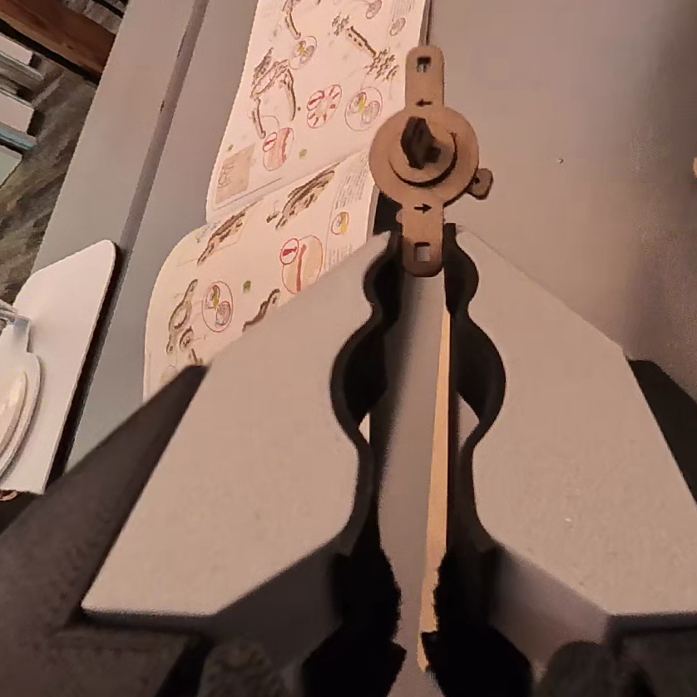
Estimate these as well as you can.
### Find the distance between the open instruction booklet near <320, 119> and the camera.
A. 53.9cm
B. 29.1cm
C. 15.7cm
B.

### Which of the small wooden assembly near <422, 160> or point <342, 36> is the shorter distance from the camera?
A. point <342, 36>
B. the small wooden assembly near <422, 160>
B.

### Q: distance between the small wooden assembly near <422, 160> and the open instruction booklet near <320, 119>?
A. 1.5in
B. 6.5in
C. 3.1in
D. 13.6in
B.

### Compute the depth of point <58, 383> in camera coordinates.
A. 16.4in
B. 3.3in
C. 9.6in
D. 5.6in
A.

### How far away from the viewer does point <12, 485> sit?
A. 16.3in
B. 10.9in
A.

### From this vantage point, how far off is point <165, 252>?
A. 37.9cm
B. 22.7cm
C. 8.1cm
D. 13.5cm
A.

